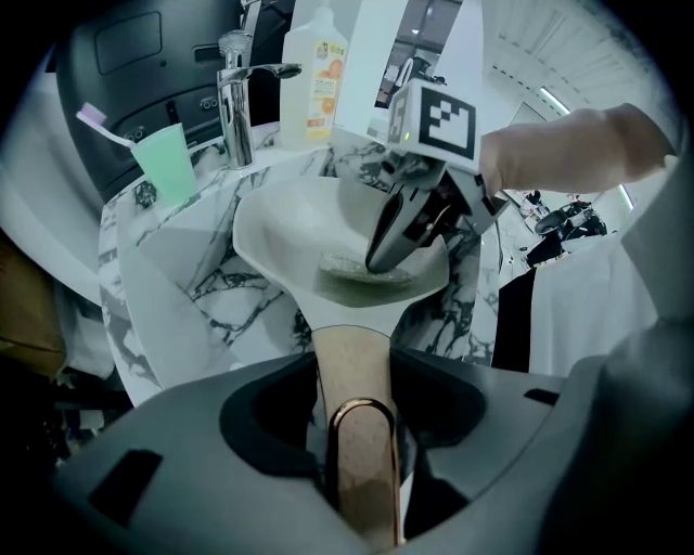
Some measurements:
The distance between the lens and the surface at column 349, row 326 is 10.7 centimeters.
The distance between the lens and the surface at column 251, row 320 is 22.6 centimeters.
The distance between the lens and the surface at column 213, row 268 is 24.9 centimeters.
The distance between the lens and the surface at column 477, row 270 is 13.6 centimeters.
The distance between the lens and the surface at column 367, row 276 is 19.8 centimeters.
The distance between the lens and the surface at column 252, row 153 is 21.2 centimeters.
